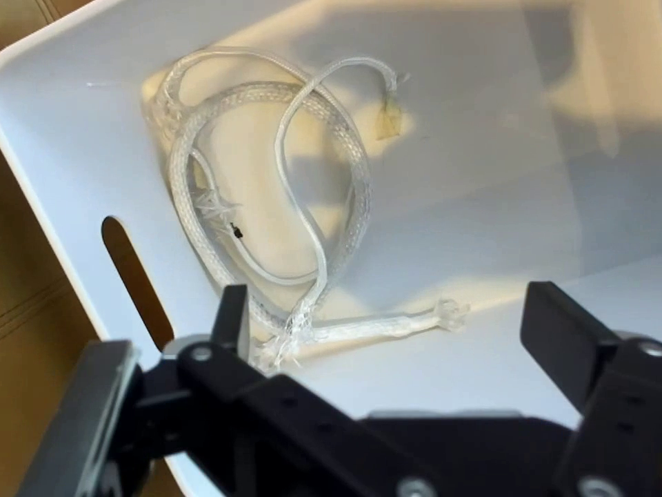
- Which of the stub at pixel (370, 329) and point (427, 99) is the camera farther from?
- The stub at pixel (370, 329).
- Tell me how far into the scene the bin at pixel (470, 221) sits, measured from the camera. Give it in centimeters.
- 39.3 centimeters.
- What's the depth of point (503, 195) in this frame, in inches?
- 15.1 inches.
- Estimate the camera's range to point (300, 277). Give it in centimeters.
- 41.7 centimeters.
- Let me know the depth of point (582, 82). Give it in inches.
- 14.0 inches.
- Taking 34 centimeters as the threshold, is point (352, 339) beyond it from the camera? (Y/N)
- Y.
